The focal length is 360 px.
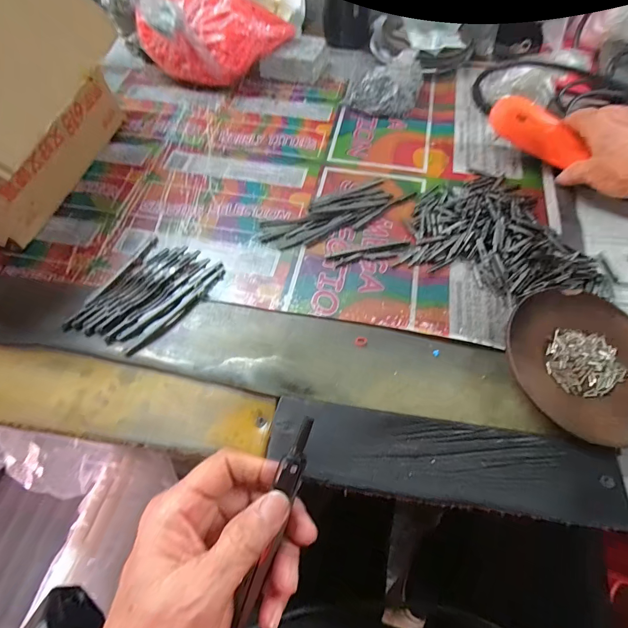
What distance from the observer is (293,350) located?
28.0 cm

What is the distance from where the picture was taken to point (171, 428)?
0.838 ft

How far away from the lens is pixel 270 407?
25.9cm

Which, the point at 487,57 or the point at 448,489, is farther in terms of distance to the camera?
the point at 487,57

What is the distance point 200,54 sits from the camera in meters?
0.421

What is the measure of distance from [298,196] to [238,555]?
11.89 inches

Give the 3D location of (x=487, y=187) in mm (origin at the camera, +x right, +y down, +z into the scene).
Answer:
(175, -127, 348)

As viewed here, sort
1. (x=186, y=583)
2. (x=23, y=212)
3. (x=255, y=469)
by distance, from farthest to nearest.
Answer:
(x=23, y=212)
(x=255, y=469)
(x=186, y=583)

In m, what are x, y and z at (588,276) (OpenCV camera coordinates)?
(0.238, -0.033, 0.299)

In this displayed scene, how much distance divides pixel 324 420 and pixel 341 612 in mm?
238

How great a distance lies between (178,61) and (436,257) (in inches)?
15.51

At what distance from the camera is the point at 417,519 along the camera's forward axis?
75.8cm

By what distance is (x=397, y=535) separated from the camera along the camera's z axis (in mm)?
761

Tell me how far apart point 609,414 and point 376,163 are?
0.303 meters

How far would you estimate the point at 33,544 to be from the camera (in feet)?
1.601

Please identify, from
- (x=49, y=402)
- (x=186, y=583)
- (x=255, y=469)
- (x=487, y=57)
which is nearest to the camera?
(x=186, y=583)

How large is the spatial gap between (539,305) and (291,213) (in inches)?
9.15

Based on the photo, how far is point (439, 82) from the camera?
17.55 inches

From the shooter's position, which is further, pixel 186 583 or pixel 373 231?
pixel 373 231

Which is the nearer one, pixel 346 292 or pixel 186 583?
pixel 186 583

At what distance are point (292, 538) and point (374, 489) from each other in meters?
0.061

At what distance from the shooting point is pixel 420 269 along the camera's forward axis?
1.024 ft

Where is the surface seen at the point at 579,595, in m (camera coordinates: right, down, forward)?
(0.276, 0.291, 0.365)
